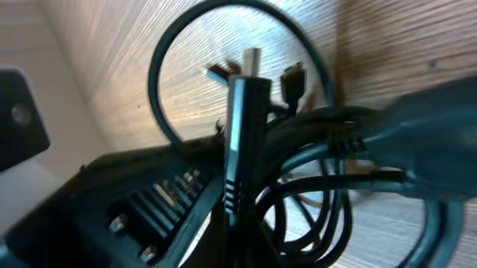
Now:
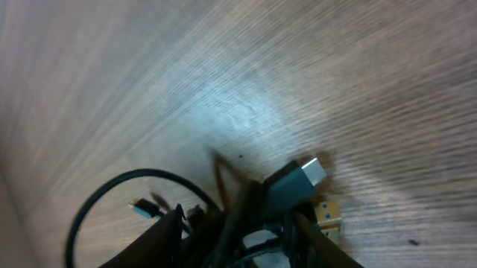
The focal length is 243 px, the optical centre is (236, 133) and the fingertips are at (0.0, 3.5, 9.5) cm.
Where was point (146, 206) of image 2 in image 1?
[221, 72]
